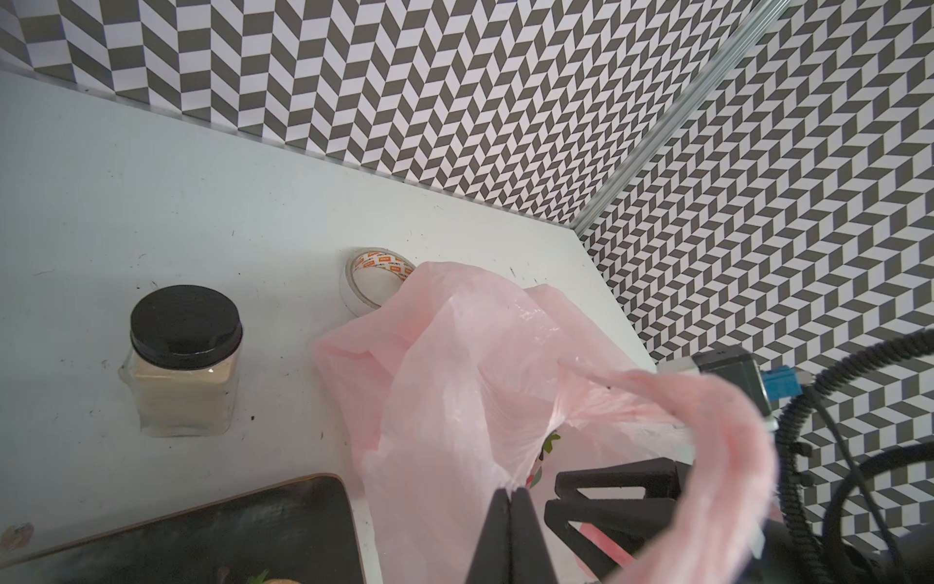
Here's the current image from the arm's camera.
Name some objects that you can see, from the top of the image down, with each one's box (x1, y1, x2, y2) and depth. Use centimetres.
- tape roll: [339, 248, 415, 317], 34.5 cm
- glass jar: [119, 285, 243, 437], 16.9 cm
- black tray: [0, 475, 364, 584], 22.1 cm

